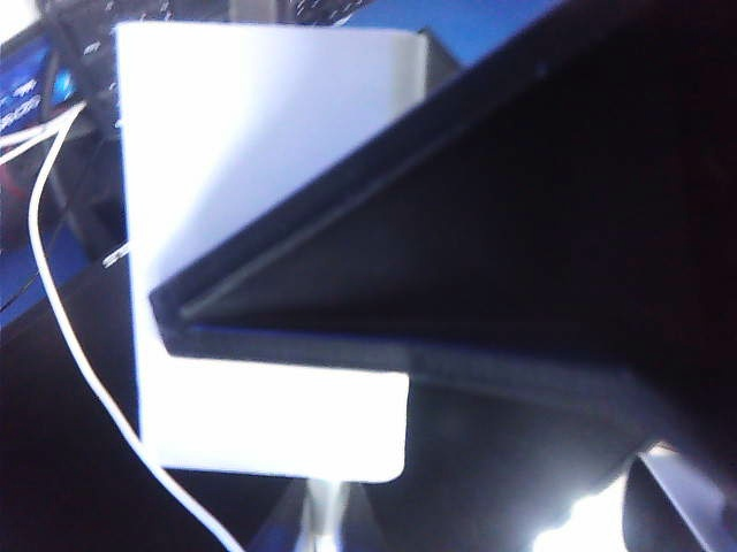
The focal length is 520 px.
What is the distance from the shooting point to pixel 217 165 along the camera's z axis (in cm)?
8.2

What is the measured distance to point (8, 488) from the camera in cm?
38.1

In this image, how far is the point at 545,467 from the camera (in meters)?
0.371

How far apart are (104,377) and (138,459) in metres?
0.067

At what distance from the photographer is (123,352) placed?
1.317 feet

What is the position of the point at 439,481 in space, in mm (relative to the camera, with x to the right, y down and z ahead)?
(45, 146, 370)

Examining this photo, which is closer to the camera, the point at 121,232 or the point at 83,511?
the point at 83,511

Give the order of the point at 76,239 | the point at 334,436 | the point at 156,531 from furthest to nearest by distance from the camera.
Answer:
the point at 76,239 → the point at 156,531 → the point at 334,436

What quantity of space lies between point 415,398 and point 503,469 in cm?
7.8

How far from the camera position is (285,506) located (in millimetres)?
83

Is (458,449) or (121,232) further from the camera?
(121,232)

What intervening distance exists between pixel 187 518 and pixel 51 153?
1.018 ft

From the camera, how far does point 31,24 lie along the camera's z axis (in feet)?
1.161

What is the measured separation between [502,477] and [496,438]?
0.026 m

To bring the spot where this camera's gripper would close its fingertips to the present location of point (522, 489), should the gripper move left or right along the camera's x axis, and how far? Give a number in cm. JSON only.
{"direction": "right", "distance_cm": 11.2}

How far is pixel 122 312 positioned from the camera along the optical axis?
0.409 metres

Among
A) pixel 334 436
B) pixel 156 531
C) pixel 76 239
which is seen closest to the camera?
pixel 334 436

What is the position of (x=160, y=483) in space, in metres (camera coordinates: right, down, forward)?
(-0.153, 0.149, 0.375)

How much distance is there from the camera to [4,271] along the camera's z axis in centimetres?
53.4

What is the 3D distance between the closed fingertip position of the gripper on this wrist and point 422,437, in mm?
295

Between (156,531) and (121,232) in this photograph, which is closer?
(156,531)

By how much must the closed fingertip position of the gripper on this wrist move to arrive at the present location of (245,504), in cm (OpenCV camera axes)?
(-8.2, 12.4, 27.4)

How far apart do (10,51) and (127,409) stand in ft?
0.869

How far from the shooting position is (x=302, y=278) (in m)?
0.068

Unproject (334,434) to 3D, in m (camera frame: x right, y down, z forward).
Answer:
(-0.007, 0.029, 0.094)

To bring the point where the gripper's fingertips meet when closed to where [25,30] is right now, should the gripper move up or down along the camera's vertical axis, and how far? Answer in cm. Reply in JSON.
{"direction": "up", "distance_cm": 20.3}

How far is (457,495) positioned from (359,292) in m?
0.342
